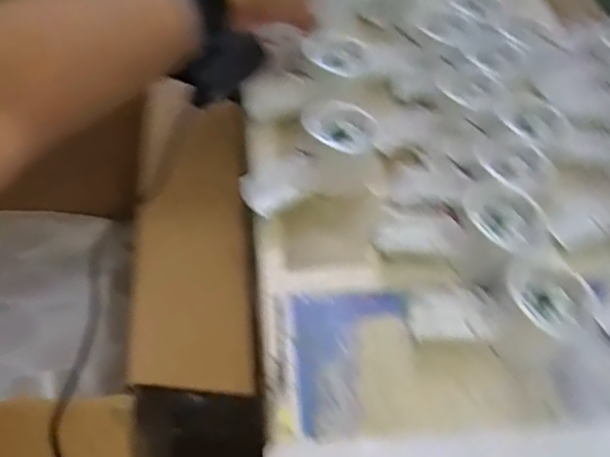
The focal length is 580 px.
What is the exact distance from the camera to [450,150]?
1.610ft

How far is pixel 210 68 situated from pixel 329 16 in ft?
0.62

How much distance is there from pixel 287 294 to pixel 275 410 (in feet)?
0.29

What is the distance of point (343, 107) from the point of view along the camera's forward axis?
1.575ft

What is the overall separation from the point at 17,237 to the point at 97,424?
1.265 feet

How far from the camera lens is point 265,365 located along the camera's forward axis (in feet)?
1.30

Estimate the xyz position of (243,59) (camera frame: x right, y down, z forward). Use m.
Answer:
(-0.047, -0.130, 0.446)

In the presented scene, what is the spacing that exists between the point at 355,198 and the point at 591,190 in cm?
21.3

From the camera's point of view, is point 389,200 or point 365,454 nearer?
point 365,454

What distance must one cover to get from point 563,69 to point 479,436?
0.39 meters

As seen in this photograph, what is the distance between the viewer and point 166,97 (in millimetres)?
553

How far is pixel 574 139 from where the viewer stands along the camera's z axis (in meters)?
0.49

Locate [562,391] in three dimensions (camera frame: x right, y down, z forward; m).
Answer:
(0.178, 0.113, 0.403)

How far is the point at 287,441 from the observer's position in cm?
35.9

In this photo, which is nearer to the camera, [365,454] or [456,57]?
[365,454]

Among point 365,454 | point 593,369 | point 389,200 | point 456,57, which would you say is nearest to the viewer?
point 365,454

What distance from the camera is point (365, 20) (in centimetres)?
62.0

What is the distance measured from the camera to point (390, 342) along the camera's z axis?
1.352 ft

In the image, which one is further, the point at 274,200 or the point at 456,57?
the point at 456,57

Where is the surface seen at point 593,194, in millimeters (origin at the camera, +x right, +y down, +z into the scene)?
(254, -30, 511)

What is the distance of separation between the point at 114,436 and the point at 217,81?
10.18 inches

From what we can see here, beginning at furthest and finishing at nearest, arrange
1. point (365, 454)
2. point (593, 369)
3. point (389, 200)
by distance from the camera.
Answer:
1. point (389, 200)
2. point (593, 369)
3. point (365, 454)

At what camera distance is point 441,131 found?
1.656 feet
